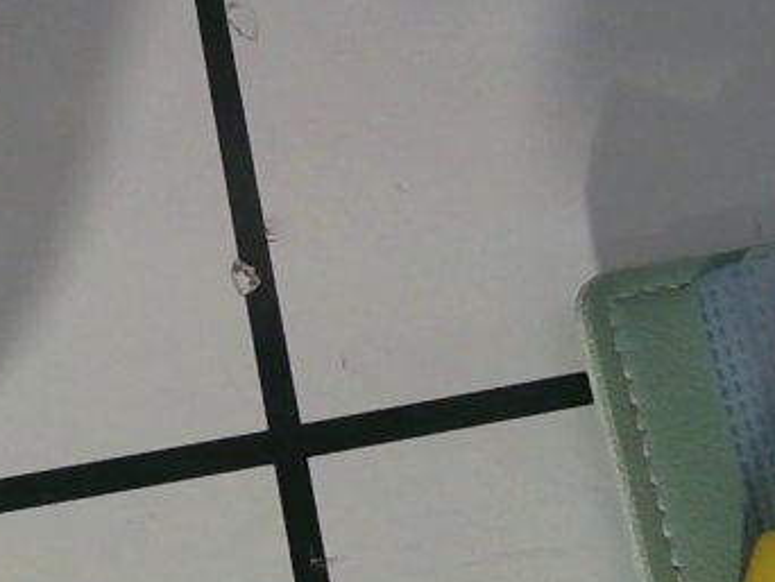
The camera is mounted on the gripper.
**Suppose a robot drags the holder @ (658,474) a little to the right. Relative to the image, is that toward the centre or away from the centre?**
away from the centre

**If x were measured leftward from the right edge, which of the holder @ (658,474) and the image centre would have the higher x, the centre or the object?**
the centre

